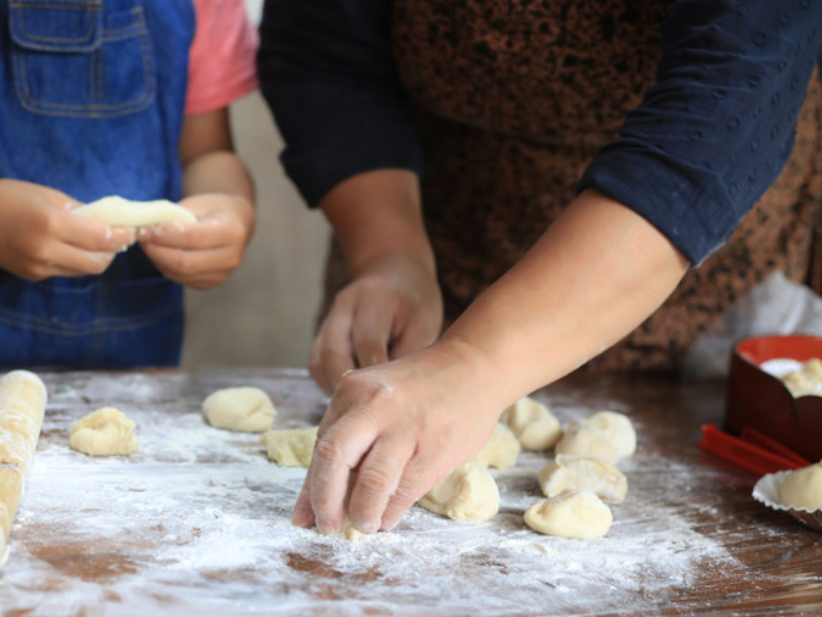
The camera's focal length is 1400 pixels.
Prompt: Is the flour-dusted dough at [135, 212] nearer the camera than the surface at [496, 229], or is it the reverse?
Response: The flour-dusted dough at [135, 212].

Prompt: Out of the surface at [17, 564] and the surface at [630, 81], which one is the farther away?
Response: The surface at [630, 81].

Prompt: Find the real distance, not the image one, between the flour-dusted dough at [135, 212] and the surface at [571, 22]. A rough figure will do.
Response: 0.5 m.

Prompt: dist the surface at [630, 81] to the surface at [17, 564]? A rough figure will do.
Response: 0.8 m.

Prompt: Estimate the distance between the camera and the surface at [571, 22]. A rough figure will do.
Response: 1.3 m.

